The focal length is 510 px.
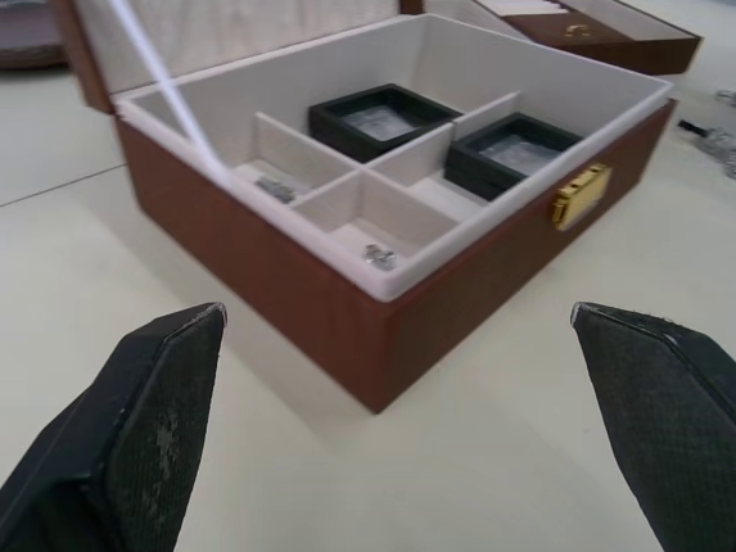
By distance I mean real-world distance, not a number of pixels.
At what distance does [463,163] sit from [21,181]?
241 millimetres

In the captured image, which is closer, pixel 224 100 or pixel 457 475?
pixel 457 475

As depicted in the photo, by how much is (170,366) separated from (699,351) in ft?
0.249

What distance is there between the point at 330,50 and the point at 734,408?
278mm

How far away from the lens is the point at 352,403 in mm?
178

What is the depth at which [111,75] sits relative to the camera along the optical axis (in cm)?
22.2

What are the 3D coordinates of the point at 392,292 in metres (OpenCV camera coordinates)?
(0.007, 0.004, 0.143)

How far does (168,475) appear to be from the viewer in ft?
0.234

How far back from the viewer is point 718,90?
0.414 meters

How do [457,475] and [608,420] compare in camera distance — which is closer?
[608,420]

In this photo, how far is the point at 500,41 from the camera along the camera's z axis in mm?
310

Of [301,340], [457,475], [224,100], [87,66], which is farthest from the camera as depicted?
[224,100]

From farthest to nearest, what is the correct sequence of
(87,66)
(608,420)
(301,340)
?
(87,66) > (301,340) > (608,420)

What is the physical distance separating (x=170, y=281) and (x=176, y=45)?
0.395 feet

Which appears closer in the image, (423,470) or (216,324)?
(216,324)

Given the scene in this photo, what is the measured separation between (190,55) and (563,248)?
20.9cm

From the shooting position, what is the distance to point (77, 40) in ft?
0.684

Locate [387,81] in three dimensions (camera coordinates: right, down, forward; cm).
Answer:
(1.3, -13.0, 33.7)

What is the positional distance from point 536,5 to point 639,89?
10.98 inches

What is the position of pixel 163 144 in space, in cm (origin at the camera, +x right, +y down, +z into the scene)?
(-8.3, -5.3, 20.2)

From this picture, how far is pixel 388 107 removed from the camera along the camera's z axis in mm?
328

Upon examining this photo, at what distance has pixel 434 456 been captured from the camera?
0.165m

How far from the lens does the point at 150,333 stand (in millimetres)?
77
